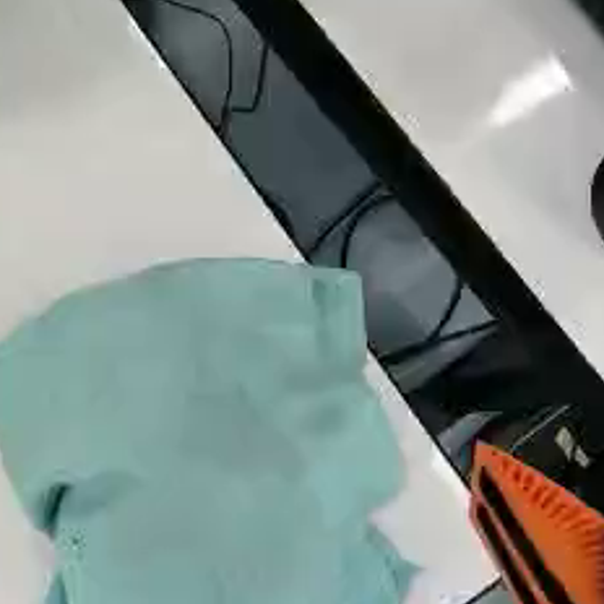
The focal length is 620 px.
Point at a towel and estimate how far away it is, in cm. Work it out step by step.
Position in the image: (199, 443)
Edge pixels: (52, 540), (402, 470)
Apparent size = √((402 − 52)² + (540 − 470)²) = 357 px
Physical size ≈ 17.0 cm
Depth = focal length × physical size / apparent size = 620 × 17.0 / 357 = 29.5 cm
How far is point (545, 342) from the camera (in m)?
0.351
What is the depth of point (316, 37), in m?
0.370
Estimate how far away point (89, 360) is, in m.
0.317
